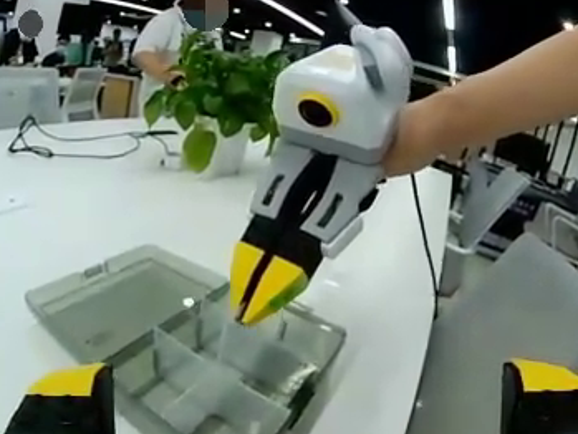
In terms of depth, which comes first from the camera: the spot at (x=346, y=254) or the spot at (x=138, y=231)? the spot at (x=138, y=231)
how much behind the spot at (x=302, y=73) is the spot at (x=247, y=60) around 47.4 cm
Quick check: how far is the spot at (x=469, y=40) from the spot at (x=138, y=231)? around 559.4 cm
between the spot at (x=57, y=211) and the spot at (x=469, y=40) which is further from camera the spot at (x=469, y=40)
